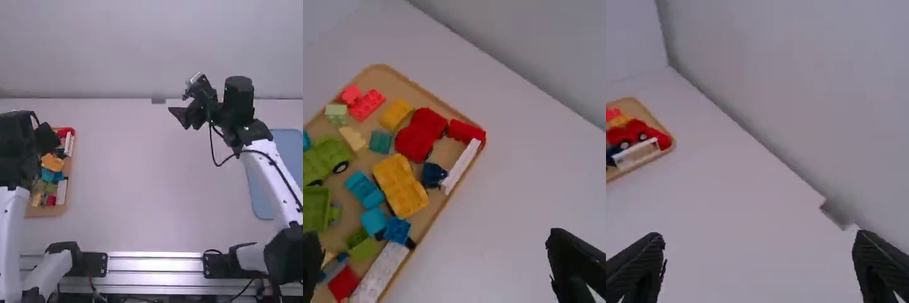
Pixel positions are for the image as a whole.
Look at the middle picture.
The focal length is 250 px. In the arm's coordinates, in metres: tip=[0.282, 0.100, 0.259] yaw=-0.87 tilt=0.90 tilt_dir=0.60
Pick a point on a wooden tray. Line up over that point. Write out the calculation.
Wooden tray: pixel (444, 153)
Spot straight below the gripper: (410, 261)
Error right in the picture ~ 0.053 m
Error up in the picture ~ 0.175 m
Picture right, in the arm's axes = (cos(yaw), sin(yaw)) = (cos(-0.87), sin(-0.87)) = (0.645, -0.764)
Picture up, in the arm's axes = (-sin(yaw), cos(yaw)) = (0.764, 0.645)
Move = error right * picture right + error up * picture up = 0.053 * (0.645, -0.764) + 0.175 * (0.764, 0.645) = (0.168, 0.072) m
Target = tip + move = (0.282, 0.100) + (0.168, 0.072) = (0.450, 0.172) m
Length of the move = sqrt(0.168**2 + 0.072**2) = 0.183 m
Lined up before the move (within 0.02 m)? 0.183 >= 0.02, so no
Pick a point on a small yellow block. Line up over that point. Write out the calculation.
Small yellow block: pixel (395, 113)
Spot straight below the gripper: (410, 261)
Error right in the picture ~ -0.035 m
Error up in the picture ~ 0.235 m
Picture right, in the arm's axes = (cos(yaw), sin(yaw)) = (cos(-0.87), sin(-0.87)) = (0.645, -0.764)
Picture up, in the arm's axes = (-sin(yaw), cos(yaw)) = (0.764, 0.645)
Move = error right * picture right + error up * picture up = -0.035 * (0.645, -0.764) + 0.235 * (0.764, 0.645) = (0.157, 0.178) m
Target = tip + move = (0.282, 0.100) + (0.157, 0.178) = (0.439, 0.278) m
Length of the move = sqrt(0.157**2 + 0.178**2) = 0.237 m
Lined up before the move (within 0.02 m)? 0.237 >= 0.02, so no
